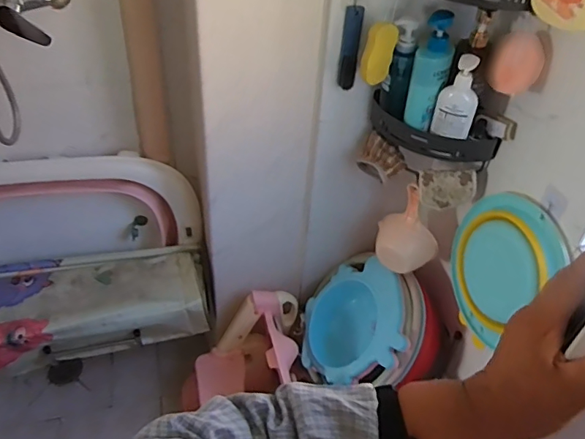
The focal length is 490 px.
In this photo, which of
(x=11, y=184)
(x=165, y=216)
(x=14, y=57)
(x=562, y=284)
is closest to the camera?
(x=562, y=284)

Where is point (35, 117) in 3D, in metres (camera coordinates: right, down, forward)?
(-0.591, -0.234, 1.122)

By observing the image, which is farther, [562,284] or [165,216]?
[165,216]

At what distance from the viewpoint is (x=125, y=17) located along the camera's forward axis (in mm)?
1094

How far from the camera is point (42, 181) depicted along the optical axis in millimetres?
1213

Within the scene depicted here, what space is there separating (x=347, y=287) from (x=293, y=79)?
591 millimetres

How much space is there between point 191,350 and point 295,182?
2.516ft

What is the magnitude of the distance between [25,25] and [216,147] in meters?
0.442

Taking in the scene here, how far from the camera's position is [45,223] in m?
1.281

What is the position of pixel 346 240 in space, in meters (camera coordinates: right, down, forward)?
(0.154, 0.060, 1.397)

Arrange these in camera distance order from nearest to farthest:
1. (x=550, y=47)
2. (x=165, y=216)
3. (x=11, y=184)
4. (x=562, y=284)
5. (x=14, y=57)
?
(x=562, y=284), (x=550, y=47), (x=14, y=57), (x=11, y=184), (x=165, y=216)

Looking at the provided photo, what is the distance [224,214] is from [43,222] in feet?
1.613

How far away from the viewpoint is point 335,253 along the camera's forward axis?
1.421 meters

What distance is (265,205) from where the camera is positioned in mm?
1221

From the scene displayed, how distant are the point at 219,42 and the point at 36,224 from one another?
715 millimetres

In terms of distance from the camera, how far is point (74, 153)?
1.234 m

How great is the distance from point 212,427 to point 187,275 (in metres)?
0.961

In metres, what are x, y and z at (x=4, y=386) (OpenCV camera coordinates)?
(-0.847, 0.492, 1.437)

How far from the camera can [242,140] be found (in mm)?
1079

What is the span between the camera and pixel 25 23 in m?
0.971

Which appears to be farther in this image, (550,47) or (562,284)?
(550,47)

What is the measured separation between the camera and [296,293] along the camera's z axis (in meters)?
1.461
